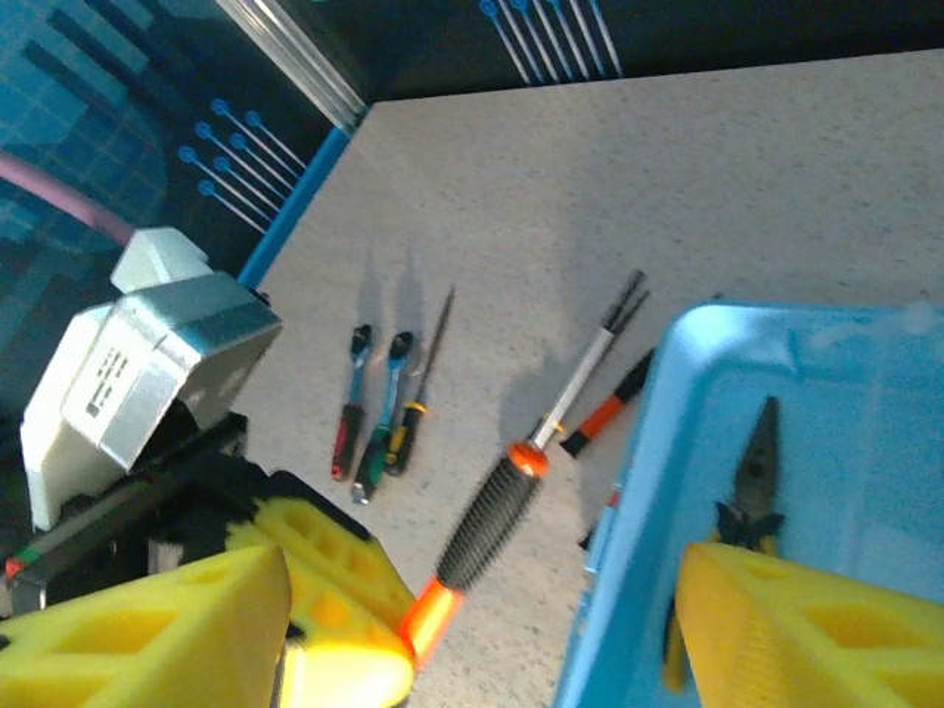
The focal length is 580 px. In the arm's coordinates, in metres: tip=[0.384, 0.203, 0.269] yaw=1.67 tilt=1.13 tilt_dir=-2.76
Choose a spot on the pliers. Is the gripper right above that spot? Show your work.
Pliers: at (748, 522)
Going straight down, the gripper lands at: (750, 686)
Offset right in the picture ~ 0.019 m
Offset up in the picture ~ 0.072 m
Picture right, in the arm's axes = (cos(yaw), sin(yaw)) = (cos(1.67), sin(1.67)) = (-0.099, 0.995)
Picture up, in the arm's axes = (-sin(yaw), cos(yaw)) = (-0.995, -0.099)
Move = offset right * picture right + offset up * picture up = 0.019 * (-0.099, 0.995) + 0.072 * (-0.995, -0.099) = (-0.074, 0.012) m
Goal = tip + move = (0.384, 0.203) + (-0.074, 0.012) = (0.310, 0.215) m
Distance to move = sqrt((-0.074)**2 + 0.012**2) = 0.075 m
Lined up (within 0.02 m)? 0.075 >= 0.02, so no
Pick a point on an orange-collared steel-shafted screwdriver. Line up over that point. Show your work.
Orange-collared steel-shafted screwdriver: at (496, 509)
Going straight down, the gripper lands at: (750, 686)
Offset right in the picture ~ -0.020 m
Offset up in the picture ~ 0.027 m
Picture right, in the arm's axes = (cos(yaw), sin(yaw)) = (cos(1.67), sin(1.67)) = (-0.099, 0.995)
Picture up, in the arm's axes = (-sin(yaw), cos(yaw)) = (-0.995, -0.099)
Move = offset right * picture right + offset up * picture up = -0.020 * (-0.099, 0.995) + 0.027 * (-0.995, -0.099) = (-0.025, -0.023) m
Goal = tip + move = (0.384, 0.203) + (-0.025, -0.023) = (0.359, 0.180) m
Distance to move = sqrt((-0.025)**2 + (-0.023)**2) = 0.034 m
Lined up before the move (within 0.02 m)? 0.034 >= 0.02, so no
